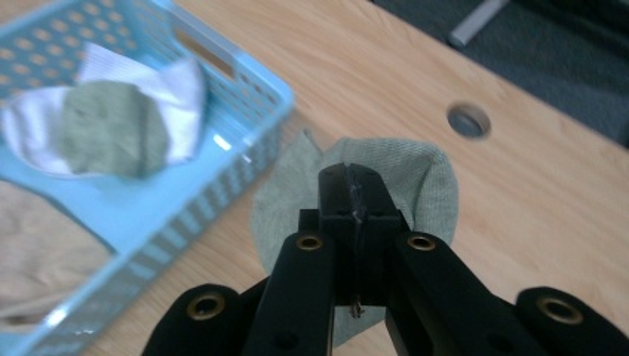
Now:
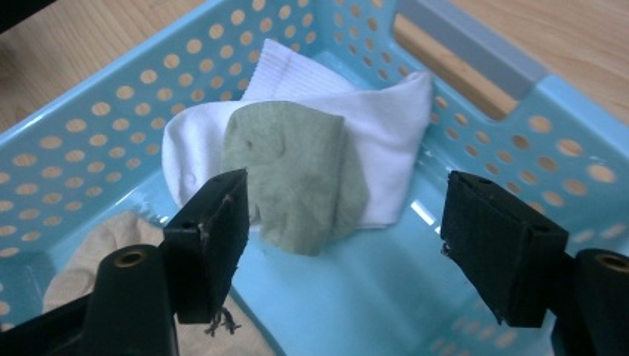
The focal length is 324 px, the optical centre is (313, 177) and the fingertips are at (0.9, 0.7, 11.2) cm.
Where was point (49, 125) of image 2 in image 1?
out of view
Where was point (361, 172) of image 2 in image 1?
[163, 125]
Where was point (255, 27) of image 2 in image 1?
[79, 34]
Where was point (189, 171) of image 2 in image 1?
[30, 135]
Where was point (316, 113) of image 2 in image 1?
[119, 84]
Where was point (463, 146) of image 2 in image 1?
[231, 104]
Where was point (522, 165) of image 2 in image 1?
[253, 107]
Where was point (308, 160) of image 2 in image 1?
[118, 116]
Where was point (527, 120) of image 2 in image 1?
[240, 78]
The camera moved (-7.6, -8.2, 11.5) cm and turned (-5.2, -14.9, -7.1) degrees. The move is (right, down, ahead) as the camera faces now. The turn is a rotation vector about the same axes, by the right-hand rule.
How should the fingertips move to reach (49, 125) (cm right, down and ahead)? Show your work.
In image 1: out of view, so can't triangulate
Estimated depth ≈ 16.0 cm
Right of the camera ≈ -13.2 cm
Down from the camera ≈ -2.6 cm
From the fingertips = (right, down, depth) − fingertips = (-13.2, -2.6, 16.0) − (0.9, 0.7, 11.2) = (-14.1, -3.3, 4.8) cm
Is that point where the fingertips would close? no
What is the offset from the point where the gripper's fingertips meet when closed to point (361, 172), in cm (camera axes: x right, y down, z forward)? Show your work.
In image 1: (163, 125)
Lens distortion: small
Corrected for the turn = (163, 125) rotated by (5.2, 14.9, 7.1) degrees = (263, 87)
Parallax in x = 263 − 361 = -98 px
Pixels from centre = 263 − 313 = -50 px
Depth = (focal length × move right − pixels from centre × move ahead) / parallax = (324 × (-7.6) − (-50) × 11.5) / (-98) = (-2462.4 − (-575)) / (-98) = -1887.4 / (-98) = 19.3 cm
Right of the camera = (x − centre x) × depth / focal length = (361 − 313) × 19.3 / 324 = 2.9 cm
Down from the camera = (y − centre y) × depth / focal length = (172 − 177) × 19.3 / 324 = -0.3 cm
From the fingertips = (right, down, depth) − fingertips = (2.9, -0.3, 19.3) − (0.9, 0.7, 11.2) = (2.0, -1.0, 8.1) cm
Is that point where the fingertips would close? no
